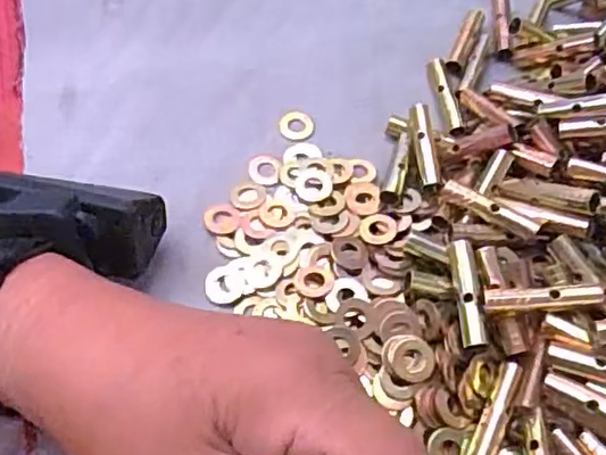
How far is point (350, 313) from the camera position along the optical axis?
269 millimetres

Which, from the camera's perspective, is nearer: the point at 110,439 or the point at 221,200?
the point at 110,439

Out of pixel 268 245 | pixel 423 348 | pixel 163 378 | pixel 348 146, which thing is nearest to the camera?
pixel 163 378

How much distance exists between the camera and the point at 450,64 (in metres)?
0.34

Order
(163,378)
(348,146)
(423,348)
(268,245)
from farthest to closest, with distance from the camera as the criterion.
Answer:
(348,146)
(268,245)
(423,348)
(163,378)

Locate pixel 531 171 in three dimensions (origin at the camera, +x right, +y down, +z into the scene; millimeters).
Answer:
(100, -25, 294)

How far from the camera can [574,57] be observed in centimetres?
33.9

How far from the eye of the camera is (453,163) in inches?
12.26

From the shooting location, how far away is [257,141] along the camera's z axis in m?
0.32

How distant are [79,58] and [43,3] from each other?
47 millimetres

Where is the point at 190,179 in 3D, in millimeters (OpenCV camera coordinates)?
(-51, -22, 305)

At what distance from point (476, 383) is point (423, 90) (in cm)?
15.3

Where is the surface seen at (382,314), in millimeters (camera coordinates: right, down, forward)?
(32, 34, 267)

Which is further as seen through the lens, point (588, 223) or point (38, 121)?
point (38, 121)

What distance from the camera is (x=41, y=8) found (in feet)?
1.17

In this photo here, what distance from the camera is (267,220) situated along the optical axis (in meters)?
0.30

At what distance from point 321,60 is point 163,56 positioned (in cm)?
8.0

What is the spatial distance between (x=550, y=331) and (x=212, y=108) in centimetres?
18.4

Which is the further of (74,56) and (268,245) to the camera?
(74,56)

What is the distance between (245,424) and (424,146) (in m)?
0.17

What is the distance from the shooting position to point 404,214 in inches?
11.66

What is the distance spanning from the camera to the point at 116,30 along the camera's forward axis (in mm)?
348

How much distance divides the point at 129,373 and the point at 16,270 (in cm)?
6.1
